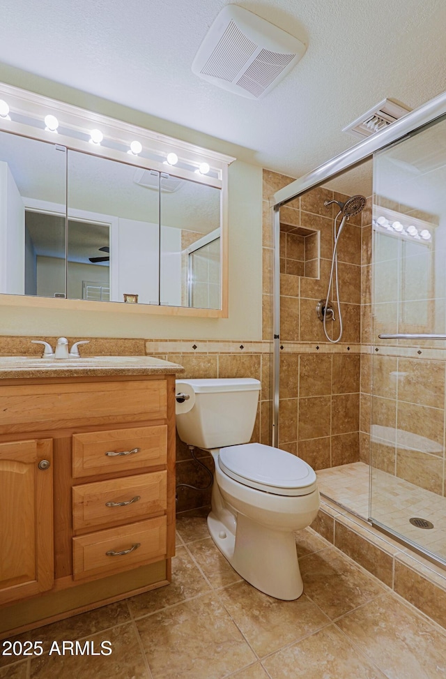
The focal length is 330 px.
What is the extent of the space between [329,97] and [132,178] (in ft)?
3.49

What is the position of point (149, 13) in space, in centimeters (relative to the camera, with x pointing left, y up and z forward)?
(27, 120, 123)

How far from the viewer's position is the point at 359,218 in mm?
2666

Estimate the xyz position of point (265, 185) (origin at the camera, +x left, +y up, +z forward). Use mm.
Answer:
(-281, 1027, 2225)

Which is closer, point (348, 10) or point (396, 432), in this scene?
point (348, 10)

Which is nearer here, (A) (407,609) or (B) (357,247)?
(A) (407,609)

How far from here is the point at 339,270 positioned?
2562 millimetres

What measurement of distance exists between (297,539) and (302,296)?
151cm

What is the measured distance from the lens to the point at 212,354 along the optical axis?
200cm

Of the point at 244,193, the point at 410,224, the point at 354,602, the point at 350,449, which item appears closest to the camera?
the point at 354,602

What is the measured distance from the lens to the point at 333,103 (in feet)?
5.44

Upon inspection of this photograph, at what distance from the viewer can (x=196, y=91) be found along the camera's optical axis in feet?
5.21

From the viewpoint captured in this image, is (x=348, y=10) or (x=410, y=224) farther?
(x=410, y=224)

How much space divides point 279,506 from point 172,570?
2.03 ft

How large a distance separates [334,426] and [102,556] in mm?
1832

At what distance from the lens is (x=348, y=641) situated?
1121 mm

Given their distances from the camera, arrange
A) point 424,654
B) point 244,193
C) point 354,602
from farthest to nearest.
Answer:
point 244,193 > point 354,602 > point 424,654

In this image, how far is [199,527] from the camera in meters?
1.81

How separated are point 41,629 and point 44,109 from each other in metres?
2.12

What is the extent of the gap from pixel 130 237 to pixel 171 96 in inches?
27.6

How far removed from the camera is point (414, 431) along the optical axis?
1673 mm

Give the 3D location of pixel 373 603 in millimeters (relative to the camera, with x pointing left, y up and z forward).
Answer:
(-579, -1015, 1286)

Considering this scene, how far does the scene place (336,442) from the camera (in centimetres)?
251
